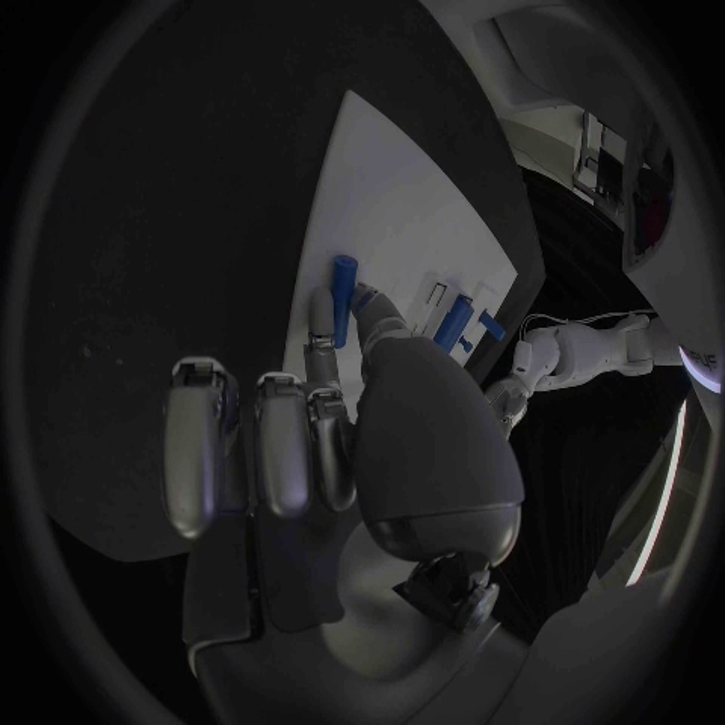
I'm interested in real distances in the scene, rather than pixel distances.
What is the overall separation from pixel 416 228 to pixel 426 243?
0.063 feet

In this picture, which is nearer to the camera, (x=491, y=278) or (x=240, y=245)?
(x=240, y=245)

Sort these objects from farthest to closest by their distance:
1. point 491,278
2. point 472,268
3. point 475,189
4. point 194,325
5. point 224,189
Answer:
point 491,278, point 472,268, point 475,189, point 194,325, point 224,189

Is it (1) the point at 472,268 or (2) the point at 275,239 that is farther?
(1) the point at 472,268

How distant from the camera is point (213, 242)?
8.1 cm

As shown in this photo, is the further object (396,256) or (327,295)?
(396,256)

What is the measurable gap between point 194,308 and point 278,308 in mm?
53

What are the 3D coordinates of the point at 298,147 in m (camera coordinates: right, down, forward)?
(-0.029, -0.084, 0.076)

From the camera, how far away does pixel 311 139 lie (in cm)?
7.6

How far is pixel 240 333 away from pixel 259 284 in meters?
0.03

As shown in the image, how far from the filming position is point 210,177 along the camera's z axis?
0.06m

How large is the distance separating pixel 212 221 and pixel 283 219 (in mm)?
37

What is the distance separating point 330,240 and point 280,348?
0.07 m

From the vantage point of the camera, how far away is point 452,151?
0.11m

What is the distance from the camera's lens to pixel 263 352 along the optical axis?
0.444 feet

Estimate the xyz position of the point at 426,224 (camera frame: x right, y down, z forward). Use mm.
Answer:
(54, -87, 140)

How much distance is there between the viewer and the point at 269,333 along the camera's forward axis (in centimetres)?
12.9

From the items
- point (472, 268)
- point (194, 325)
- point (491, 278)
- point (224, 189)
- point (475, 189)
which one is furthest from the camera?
point (491, 278)

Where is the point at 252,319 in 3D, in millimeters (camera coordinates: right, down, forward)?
(-66, -21, 117)

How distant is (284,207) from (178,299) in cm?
7.2

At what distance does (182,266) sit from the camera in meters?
0.08

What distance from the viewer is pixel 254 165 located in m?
0.07

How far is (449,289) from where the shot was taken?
0.590ft
